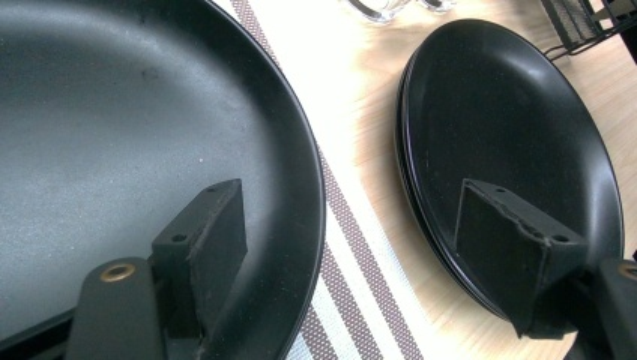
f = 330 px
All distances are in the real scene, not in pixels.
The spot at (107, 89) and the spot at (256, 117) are 65 mm apart.
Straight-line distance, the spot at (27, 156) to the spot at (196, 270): 108 mm.
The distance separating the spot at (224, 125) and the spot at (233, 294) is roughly 79 mm.
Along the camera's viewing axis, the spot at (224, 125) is 158 mm out.
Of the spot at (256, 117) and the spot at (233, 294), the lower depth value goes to the spot at (233, 294).
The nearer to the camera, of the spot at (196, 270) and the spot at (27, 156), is the spot at (196, 270).
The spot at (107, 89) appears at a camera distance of 142 mm.
